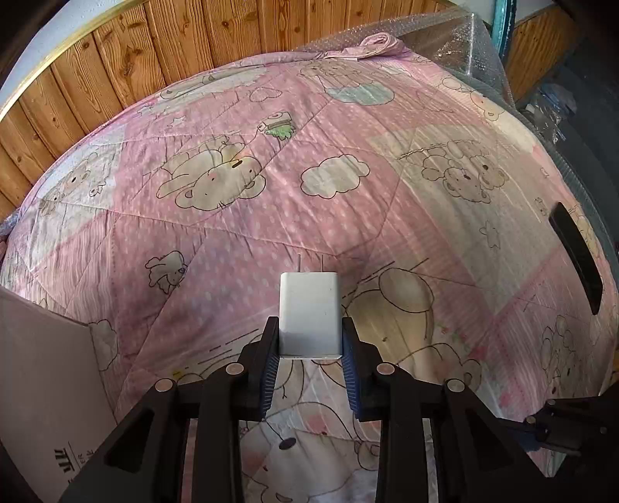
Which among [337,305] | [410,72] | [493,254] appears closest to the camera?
[337,305]

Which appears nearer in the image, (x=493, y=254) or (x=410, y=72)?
(x=493, y=254)

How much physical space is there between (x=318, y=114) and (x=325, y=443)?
1.042 ft

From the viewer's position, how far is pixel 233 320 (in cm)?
15.0

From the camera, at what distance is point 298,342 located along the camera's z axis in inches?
4.08

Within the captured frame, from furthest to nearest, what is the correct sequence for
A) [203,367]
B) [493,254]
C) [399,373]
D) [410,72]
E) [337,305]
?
[410,72]
[493,254]
[203,367]
[337,305]
[399,373]

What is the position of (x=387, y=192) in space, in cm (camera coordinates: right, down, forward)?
(6.8, -6.2, 19.5)

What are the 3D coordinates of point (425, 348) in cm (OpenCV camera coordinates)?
(8.0, 5.9, 14.1)

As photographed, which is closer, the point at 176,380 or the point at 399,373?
the point at 399,373

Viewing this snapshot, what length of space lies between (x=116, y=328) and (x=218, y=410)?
0.15m

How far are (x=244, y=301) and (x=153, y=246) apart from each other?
99 mm

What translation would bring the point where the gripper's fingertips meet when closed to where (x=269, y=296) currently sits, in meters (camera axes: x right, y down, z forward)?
(-0.026, -0.012, 0.026)

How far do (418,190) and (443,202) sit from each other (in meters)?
0.03

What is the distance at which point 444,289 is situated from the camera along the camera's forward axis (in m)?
0.16

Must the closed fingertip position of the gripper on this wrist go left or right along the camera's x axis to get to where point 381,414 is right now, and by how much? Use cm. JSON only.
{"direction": "right", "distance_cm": 2.5}

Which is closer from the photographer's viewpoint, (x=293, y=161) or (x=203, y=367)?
(x=203, y=367)

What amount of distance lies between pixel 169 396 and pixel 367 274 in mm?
141

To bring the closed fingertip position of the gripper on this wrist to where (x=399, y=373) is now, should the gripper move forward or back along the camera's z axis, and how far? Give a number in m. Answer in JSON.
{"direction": "back", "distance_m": 0.056}

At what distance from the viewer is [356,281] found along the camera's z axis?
16.2cm

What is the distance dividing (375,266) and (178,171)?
0.21m

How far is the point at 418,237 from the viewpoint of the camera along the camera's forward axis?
0.578 feet

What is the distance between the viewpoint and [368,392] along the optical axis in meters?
0.07

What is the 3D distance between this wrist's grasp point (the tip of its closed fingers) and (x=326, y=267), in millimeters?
48

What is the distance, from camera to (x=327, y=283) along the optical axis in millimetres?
116

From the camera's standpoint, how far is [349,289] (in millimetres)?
160

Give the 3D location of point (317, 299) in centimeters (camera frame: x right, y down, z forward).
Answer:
(0.4, 1.8, 11.2)

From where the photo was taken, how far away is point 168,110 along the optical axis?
269 mm
